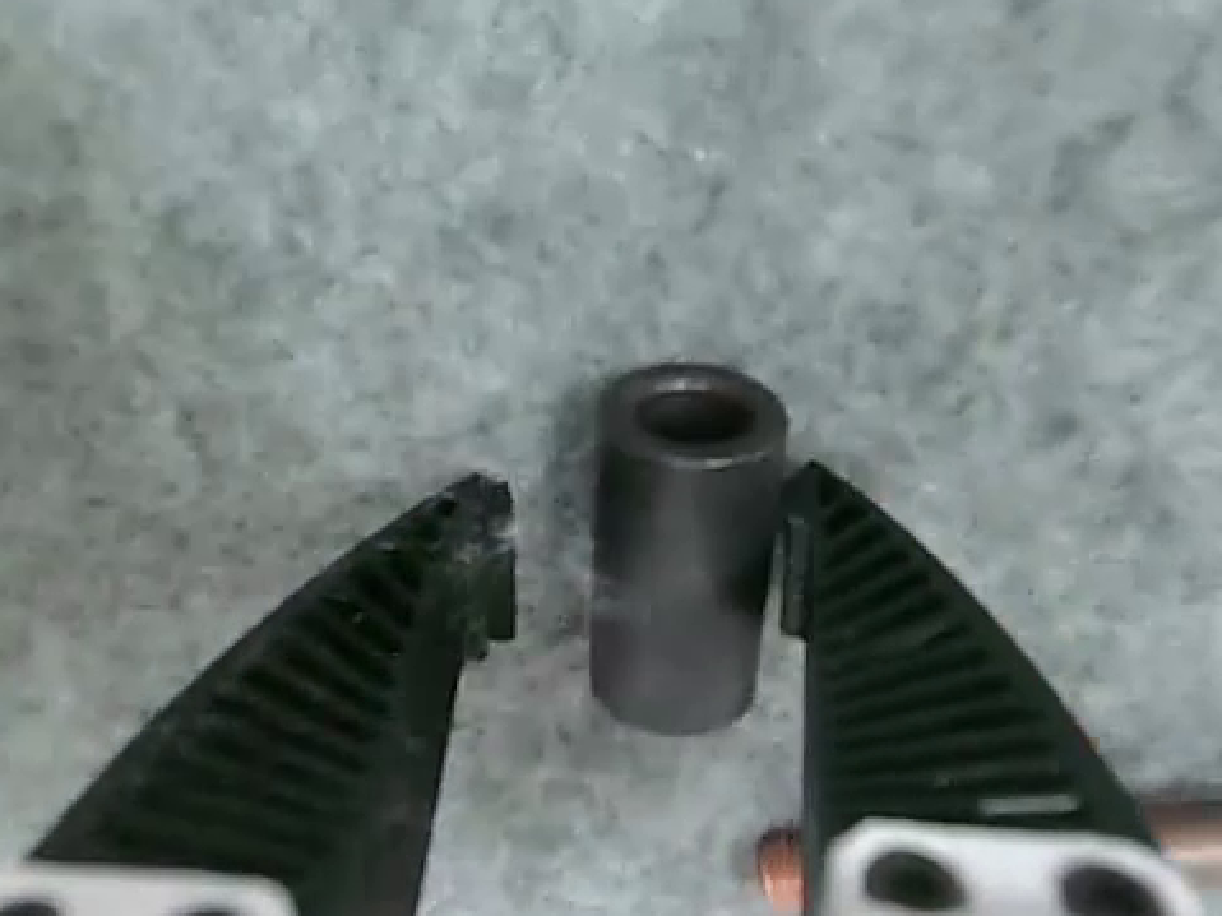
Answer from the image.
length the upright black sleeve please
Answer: Approximately 39 mm.
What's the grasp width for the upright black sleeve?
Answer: Approximately 17 mm.
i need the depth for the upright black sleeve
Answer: Approximately 106 mm.
